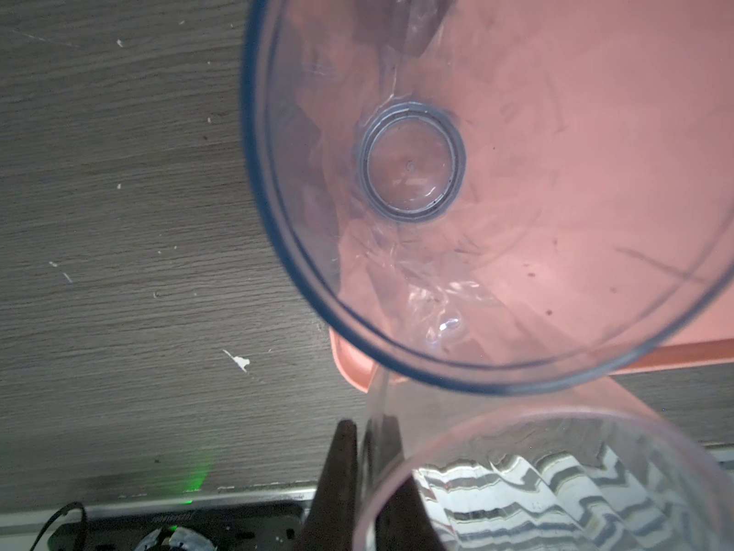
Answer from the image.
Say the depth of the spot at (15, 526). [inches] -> 9.8 in from the camera.
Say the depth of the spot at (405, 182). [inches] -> 7.2 in from the camera.
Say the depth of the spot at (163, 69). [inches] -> 6.6 in from the camera.
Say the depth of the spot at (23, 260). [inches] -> 7.7 in from the camera.
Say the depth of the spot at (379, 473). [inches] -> 2.7 in from the camera.
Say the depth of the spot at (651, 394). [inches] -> 8.8 in from the camera.
